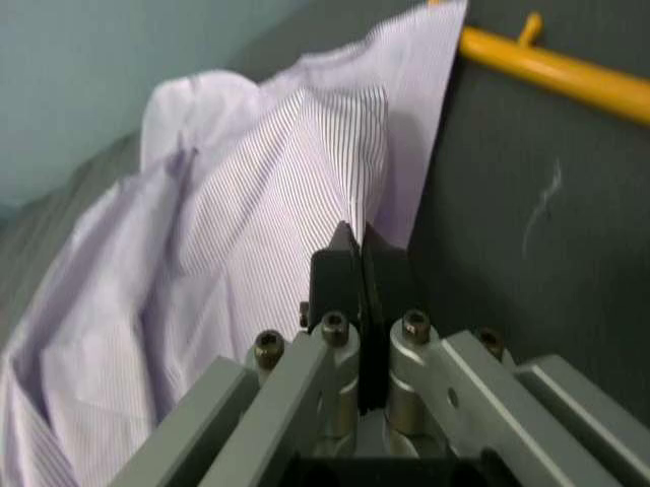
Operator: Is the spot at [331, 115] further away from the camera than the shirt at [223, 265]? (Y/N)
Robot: N
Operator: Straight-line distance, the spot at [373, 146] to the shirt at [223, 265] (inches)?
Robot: 4.6 inches
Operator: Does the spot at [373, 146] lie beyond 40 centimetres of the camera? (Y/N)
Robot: N
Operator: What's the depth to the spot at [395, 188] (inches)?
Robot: 7.5 inches
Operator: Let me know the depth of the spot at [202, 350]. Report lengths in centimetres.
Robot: 20.8 centimetres
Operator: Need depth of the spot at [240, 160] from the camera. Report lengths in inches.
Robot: 9.0 inches
